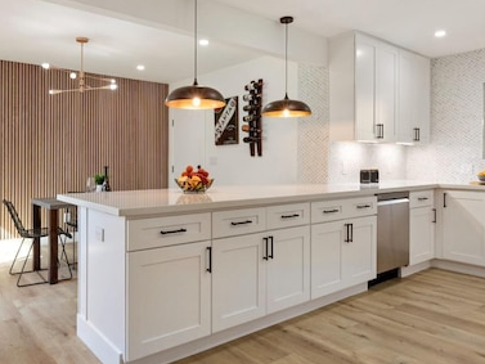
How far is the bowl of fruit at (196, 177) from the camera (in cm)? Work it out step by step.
Endpoints: (175, 180), (213, 180)
Physical size: about 29.2 cm
Apparent size = 213 - 175 = 38 px
Focal length: about 420 px
Depth = focal length * physical size / apparent size = 420 * 29.2 / 38 = 322.7 cm
